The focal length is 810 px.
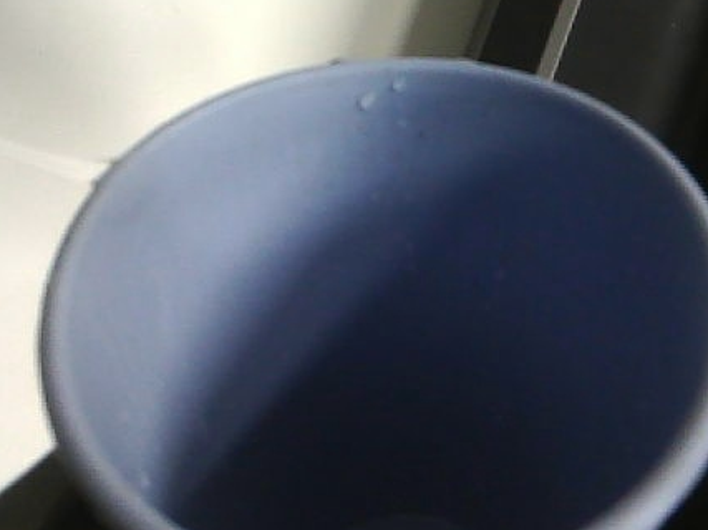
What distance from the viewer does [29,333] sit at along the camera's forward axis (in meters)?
0.35

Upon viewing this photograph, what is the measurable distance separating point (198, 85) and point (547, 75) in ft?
0.52

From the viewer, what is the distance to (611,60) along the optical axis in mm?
315

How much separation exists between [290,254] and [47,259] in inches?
9.99

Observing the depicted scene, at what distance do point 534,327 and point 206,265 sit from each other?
50 mm

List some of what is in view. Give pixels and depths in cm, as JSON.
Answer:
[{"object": "ribbed blue cup", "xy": [395, 345], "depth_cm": 14.2}]

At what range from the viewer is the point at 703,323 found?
0.283ft

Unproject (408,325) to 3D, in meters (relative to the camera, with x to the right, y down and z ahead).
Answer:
(0.009, 0.010, 0.140)

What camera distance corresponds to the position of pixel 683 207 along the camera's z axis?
9.1cm

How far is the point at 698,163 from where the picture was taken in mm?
325

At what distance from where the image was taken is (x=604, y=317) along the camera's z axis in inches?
4.34

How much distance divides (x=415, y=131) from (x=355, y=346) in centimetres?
4.4

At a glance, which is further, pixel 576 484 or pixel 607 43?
pixel 607 43

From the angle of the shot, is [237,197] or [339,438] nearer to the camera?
[237,197]

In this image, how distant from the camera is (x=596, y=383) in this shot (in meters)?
0.11

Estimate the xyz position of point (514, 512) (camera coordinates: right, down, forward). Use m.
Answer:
(0.028, 0.043, 0.141)

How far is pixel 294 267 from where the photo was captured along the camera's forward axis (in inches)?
5.07

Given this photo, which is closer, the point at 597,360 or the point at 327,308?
the point at 597,360
